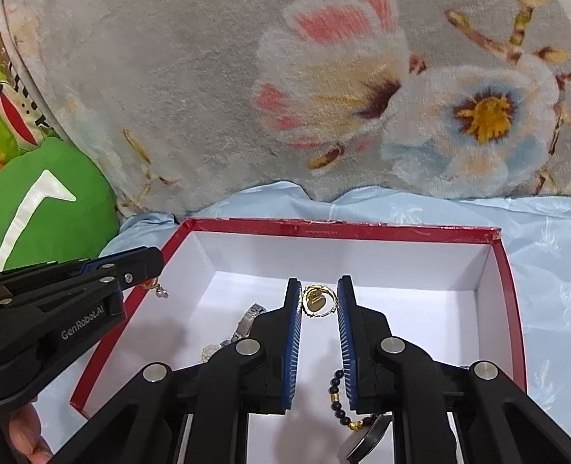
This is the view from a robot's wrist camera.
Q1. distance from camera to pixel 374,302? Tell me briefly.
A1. About 0.301 m from the camera.

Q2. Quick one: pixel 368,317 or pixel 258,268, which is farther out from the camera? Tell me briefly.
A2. Pixel 258,268, I'd say.

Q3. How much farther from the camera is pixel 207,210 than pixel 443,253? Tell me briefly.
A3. About 0.212 m further away.

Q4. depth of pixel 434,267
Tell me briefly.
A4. It's about 0.264 m away.

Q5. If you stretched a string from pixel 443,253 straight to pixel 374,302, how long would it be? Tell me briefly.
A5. Around 0.090 m.

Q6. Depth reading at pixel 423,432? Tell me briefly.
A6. Looks like 0.045 m.

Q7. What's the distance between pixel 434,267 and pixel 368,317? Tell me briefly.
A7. 0.211 m or so.

